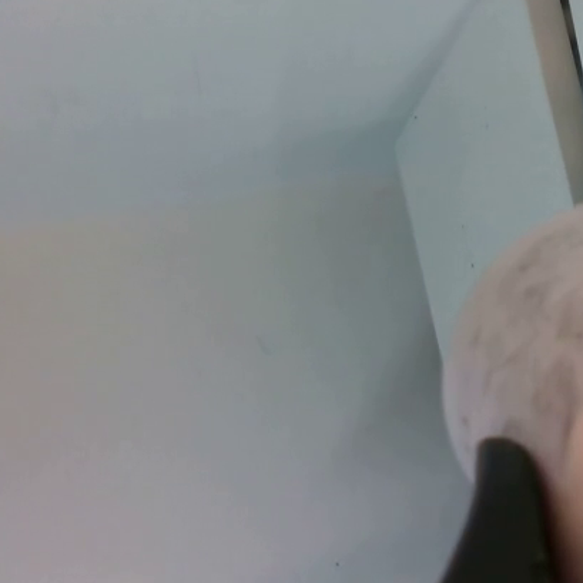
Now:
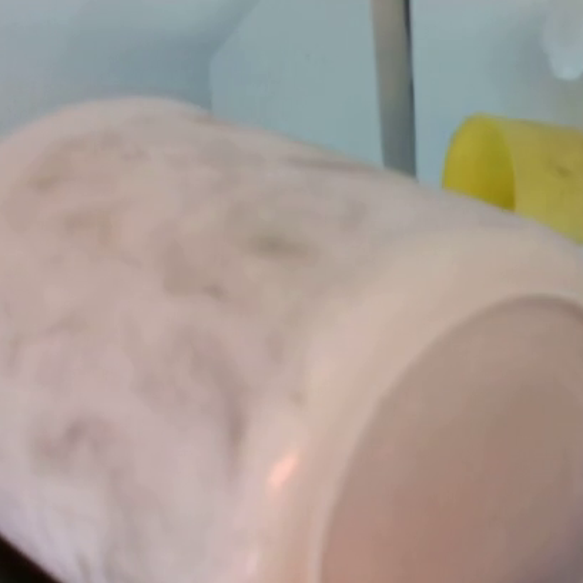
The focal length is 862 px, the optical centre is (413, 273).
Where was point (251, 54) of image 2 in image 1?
[434, 135]
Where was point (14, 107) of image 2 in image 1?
[235, 221]
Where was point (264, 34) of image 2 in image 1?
[444, 114]
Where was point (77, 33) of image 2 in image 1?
[280, 146]
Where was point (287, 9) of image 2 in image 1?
[462, 87]
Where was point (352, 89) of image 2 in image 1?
[536, 151]
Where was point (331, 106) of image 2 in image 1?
[518, 171]
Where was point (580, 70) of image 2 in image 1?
out of view
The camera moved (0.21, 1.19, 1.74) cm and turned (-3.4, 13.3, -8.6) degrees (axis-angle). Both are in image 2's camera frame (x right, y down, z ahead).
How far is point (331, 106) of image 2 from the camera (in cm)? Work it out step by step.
In image 1: (518, 171)
Lens distortion: small
Without the rotation = (518, 171) rotated by (3.4, -13.3, 8.6) degrees = (336, 121)
Parallax in y = 121 - 106 = 15 px
Pixels from centre = 121 - 273 = -152 px
Depth = (focal length * move down - pixels from centre * move ahead) / parallax = (862 * 1.19 - (-152) * 1.74) / 15 = (1025.78 - (-264.48)) / 15 = 1290.26 / 15 = 86.0 cm
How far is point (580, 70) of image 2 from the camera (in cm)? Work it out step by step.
In image 1: out of view, so can't triangulate
Estimated depth ≈ 27.1 cm
